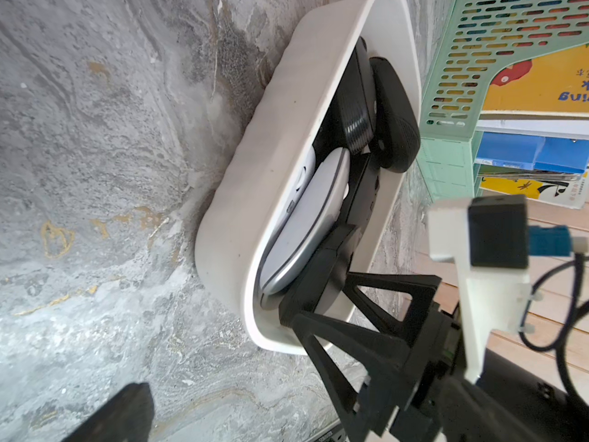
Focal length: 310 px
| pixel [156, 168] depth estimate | 16.9 centimeters |
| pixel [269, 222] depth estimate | 15.4 centimeters |
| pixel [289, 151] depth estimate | 16.6 centimeters |
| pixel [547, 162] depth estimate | 45.7 centimeters |
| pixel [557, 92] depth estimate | 38.6 centimeters |
